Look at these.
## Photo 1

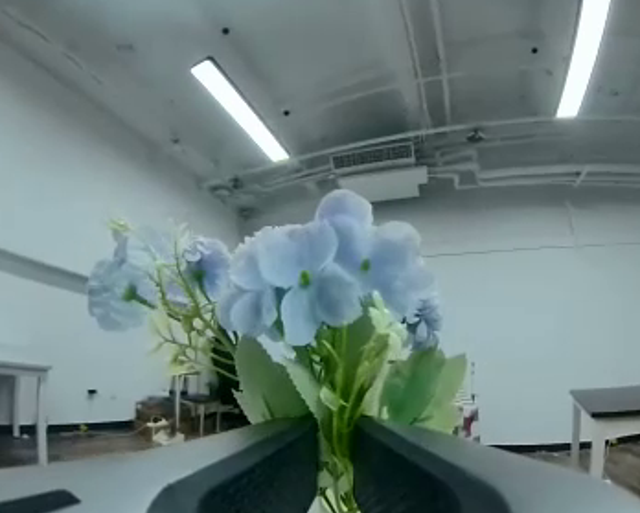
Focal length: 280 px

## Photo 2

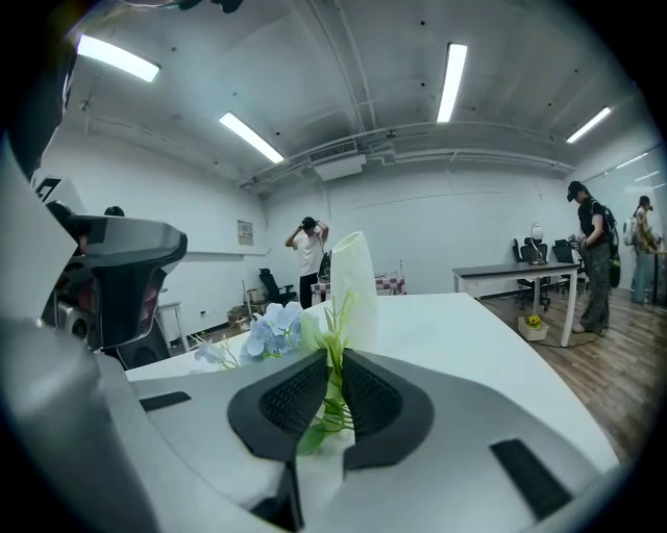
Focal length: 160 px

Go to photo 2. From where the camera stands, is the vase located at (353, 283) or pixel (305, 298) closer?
the vase located at (353, 283)
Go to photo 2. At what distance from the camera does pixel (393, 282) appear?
1.47 metres
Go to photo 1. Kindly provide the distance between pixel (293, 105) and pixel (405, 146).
1.19 metres
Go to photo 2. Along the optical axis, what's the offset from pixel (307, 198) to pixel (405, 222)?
-0.54 metres
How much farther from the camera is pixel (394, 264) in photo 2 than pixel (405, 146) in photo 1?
0.44 metres
